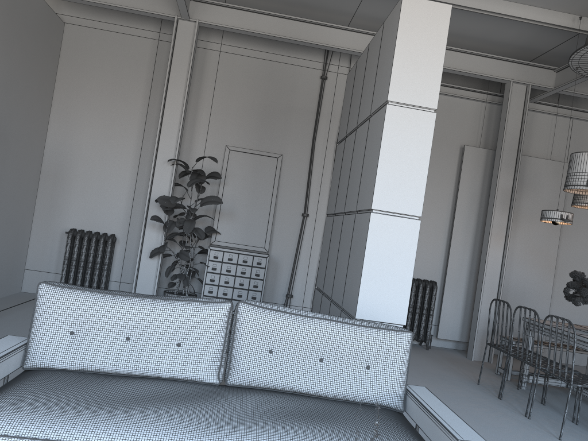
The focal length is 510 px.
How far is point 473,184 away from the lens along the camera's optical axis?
294 inches

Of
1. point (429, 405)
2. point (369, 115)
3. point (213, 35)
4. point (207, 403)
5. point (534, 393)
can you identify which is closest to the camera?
point (207, 403)

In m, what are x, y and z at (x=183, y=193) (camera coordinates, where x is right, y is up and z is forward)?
(-1.56, 0.38, 7.21)

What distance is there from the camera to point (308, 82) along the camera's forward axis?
740 centimetres

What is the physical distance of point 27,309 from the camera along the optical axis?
599 cm

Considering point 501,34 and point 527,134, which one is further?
point 527,134

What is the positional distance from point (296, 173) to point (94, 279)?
123 inches

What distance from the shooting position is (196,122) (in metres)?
7.24

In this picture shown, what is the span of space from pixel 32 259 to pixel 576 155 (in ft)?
22.5

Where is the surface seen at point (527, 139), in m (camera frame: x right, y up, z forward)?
(3.55, 1.23, 7.74)

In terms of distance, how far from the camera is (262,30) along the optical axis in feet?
22.0

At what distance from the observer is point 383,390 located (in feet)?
9.02

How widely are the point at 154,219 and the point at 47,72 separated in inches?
103

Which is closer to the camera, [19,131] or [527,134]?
[19,131]

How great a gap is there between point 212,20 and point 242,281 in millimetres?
3412

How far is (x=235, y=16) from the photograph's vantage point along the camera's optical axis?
6.67 m

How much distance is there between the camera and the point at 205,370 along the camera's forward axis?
2646 millimetres

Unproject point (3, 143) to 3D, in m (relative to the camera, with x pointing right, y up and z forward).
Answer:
(-3.34, 0.89, 5.86)

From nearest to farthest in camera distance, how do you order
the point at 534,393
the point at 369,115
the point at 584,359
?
1. the point at 369,115
2. the point at 534,393
3. the point at 584,359

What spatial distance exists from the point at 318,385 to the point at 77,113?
5867mm

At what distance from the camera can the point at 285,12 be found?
22.9 ft

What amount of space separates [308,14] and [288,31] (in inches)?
17.4

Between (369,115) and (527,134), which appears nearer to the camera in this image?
(369,115)
